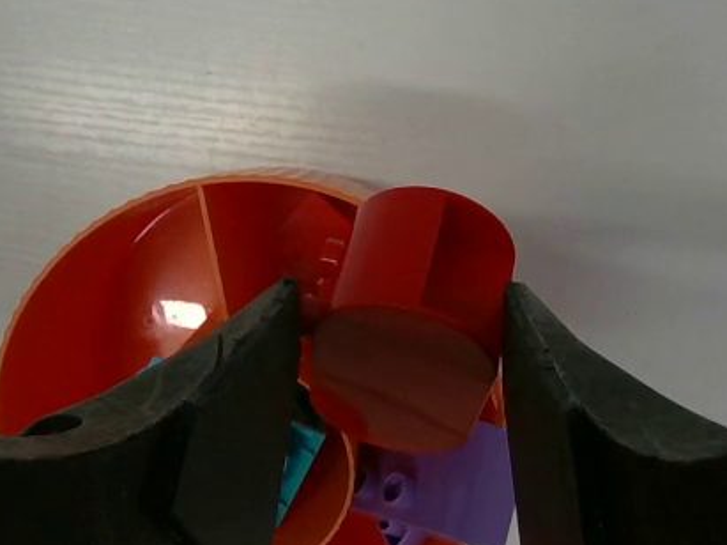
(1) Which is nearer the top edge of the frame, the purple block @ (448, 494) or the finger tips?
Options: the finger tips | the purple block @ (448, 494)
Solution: the finger tips
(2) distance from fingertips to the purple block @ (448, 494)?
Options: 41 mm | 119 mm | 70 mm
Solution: 70 mm
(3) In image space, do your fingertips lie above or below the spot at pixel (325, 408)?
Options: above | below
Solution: above
